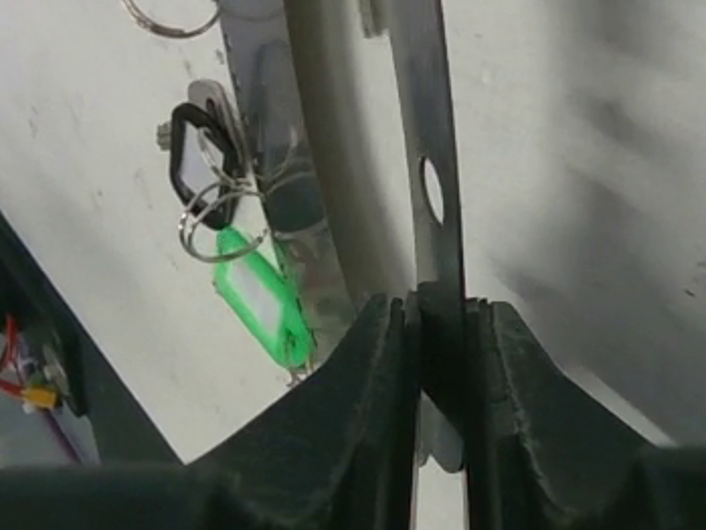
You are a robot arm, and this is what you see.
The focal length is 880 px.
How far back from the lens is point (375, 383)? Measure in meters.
0.102 meters
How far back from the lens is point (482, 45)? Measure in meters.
0.138 meters
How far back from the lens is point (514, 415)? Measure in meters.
0.091 meters
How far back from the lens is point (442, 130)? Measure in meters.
0.131 meters
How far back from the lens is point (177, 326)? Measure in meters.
0.331 meters
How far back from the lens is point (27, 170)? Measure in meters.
0.425 meters
